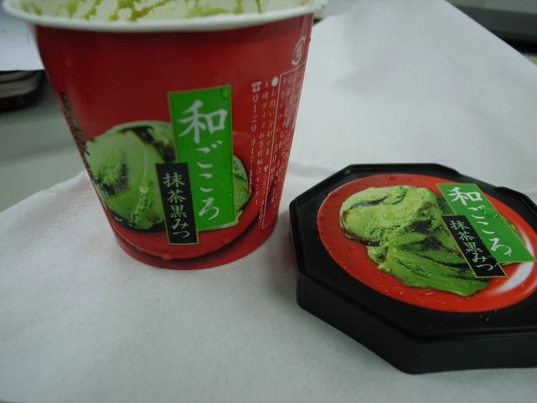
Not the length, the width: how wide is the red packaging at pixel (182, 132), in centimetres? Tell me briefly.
My estimate is 6.8 centimetres.

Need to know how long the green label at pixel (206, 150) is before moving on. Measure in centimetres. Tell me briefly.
Somewhere around 3.4 centimetres.

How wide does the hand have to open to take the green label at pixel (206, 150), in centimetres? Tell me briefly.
That'd be about 1.3 centimetres.

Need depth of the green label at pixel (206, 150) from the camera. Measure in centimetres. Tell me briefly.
I'd estimate 12.9 centimetres.

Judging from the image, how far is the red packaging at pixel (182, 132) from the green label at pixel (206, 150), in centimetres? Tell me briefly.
0.8 centimetres or so.

